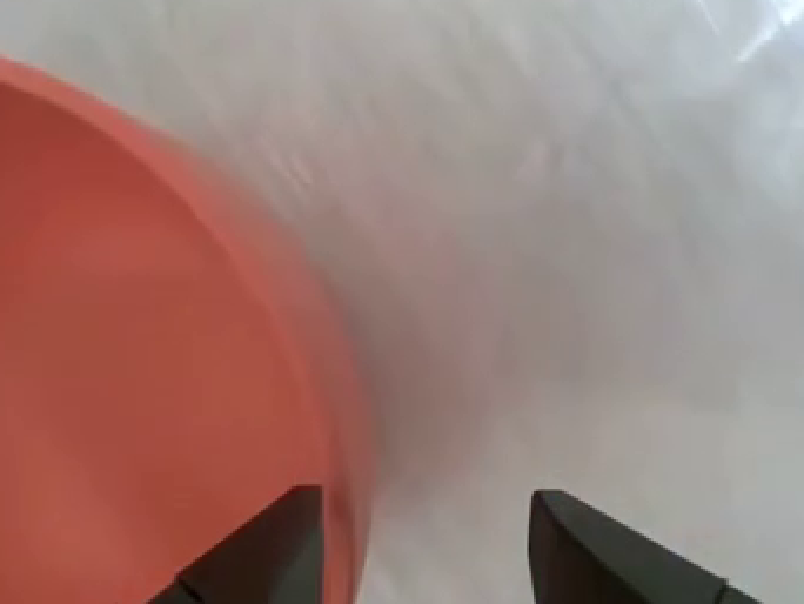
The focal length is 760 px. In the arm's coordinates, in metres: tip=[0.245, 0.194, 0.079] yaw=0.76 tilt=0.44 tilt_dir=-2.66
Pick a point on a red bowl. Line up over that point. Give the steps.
Red bowl: at (17, 356)
Where the gripper would land: (530, 401)
Gap right in the image: about -0.123 m
Gap up in the image: about 0.007 m
Image right, in the arm's axes = (cos(yaw), sin(yaw)) = (cos(0.76), sin(0.76)) = (0.725, 0.689)
Image up, in the arm's axes = (-sin(yaw), cos(yaw)) = (-0.689, 0.725)
Move = gap right * image right + gap up * image up = -0.123 * (0.725, 0.689) + 0.007 * (-0.689, 0.725) = (-0.094, -0.080) m
New position = tip + move = (0.245, 0.194) + (-0.094, -0.080) = (0.151, 0.114) m
Length of the move = sqrt((-0.094)^2 + (-0.080)^2) = 0.123 m
Lined up before moving (within 0.02 m)? 0.123 >= 0.02, so no
